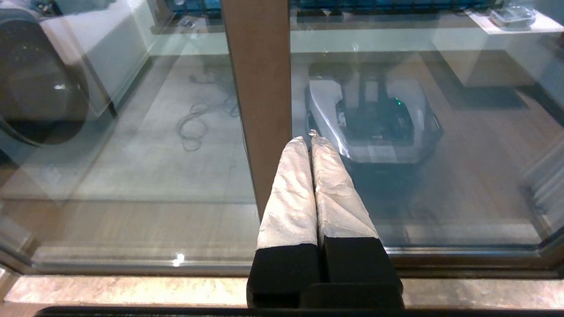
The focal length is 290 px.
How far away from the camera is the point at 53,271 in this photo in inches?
27.21

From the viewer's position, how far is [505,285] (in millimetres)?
634

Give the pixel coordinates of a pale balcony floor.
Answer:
(131, 176)

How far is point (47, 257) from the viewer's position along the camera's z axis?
0.688 m

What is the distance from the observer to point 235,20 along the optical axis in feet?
0.568

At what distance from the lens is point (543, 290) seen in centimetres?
62.1

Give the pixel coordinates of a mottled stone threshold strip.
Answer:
(131, 290)

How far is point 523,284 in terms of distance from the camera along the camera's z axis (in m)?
0.632
